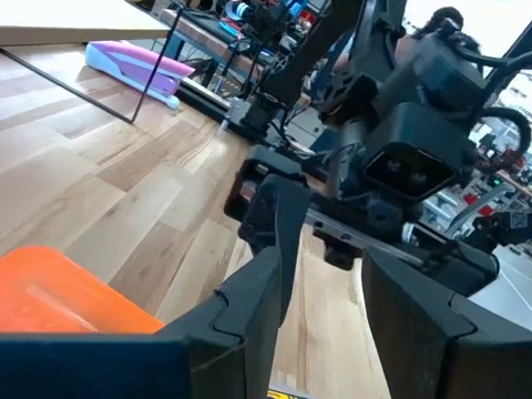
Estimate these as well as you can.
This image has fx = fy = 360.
> In the gripper's camera frame: up or down to point at the orange lid?
down
> Tell me which way, left or right, the TCP should go for the orange lid.
left
> how far ahead along the gripper direction is the orange lid
Measure in inches. A rough figure will do.
4 in
